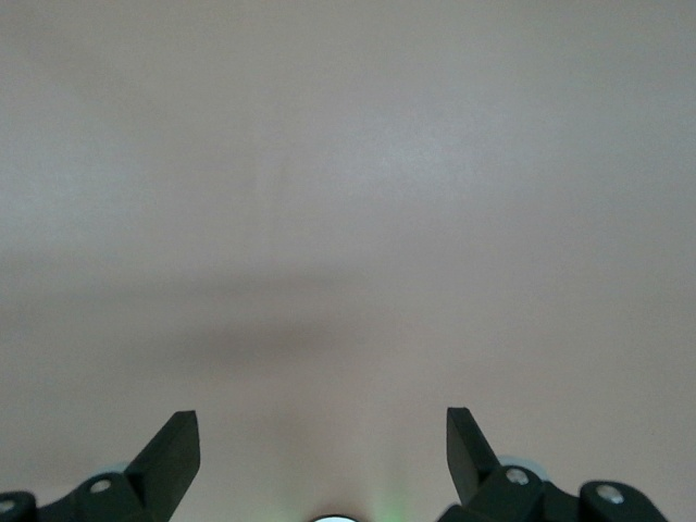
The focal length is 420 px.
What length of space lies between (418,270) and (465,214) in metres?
0.113

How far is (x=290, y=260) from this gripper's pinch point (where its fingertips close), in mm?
513

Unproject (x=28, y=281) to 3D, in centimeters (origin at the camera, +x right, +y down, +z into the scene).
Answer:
(-52.2, 3.0, 67.6)

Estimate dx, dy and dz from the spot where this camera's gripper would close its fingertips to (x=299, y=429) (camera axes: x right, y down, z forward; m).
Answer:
(-0.075, 0.220, 0.543)

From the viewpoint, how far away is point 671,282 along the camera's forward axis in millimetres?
659

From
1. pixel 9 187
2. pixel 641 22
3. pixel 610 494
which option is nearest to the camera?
pixel 610 494

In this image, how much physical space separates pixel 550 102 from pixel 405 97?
218 mm

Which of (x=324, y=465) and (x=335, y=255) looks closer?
(x=335, y=255)

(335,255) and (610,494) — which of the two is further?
(335,255)

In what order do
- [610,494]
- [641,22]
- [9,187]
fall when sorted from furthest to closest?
1. [9,187]
2. [641,22]
3. [610,494]

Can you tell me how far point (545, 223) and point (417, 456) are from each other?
43.7 cm

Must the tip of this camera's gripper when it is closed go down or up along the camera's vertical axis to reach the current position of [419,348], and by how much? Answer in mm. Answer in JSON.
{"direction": "down", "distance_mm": 79}

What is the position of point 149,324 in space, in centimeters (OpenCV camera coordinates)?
(-32.9, 10.1, 68.5)

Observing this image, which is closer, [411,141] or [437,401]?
[411,141]

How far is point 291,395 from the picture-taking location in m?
0.698

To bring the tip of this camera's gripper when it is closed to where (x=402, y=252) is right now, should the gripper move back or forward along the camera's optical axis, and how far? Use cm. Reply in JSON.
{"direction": "forward", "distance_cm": 49.7}

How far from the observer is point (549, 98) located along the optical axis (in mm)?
623

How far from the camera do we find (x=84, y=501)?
99mm

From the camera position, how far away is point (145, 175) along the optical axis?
65.1cm

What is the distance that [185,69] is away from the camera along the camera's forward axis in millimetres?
627

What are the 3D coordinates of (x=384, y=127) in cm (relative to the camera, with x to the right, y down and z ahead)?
(5.1, -20.4, 63.4)

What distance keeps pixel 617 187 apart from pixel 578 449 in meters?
0.436

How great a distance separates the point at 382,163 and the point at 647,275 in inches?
17.91

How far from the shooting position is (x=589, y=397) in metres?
0.689

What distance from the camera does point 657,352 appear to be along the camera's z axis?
26.64 inches

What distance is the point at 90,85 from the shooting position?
0.632 metres

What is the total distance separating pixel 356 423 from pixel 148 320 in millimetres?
383
